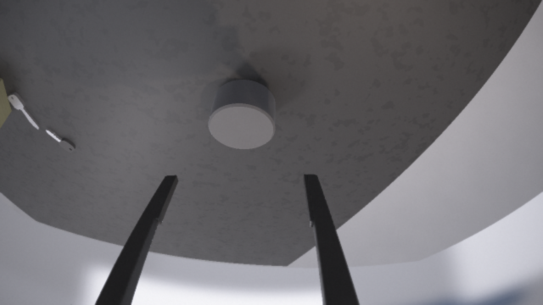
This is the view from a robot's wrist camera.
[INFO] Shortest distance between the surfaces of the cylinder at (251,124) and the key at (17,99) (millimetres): 198
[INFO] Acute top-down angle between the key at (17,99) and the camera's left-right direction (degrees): 86
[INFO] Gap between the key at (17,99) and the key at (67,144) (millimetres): 11
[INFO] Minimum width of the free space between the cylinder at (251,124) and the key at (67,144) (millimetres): 171
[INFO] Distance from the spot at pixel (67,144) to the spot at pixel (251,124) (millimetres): 206
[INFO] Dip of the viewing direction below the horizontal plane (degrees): 36
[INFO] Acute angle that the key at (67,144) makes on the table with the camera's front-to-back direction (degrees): 27
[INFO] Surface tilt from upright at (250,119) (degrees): 90
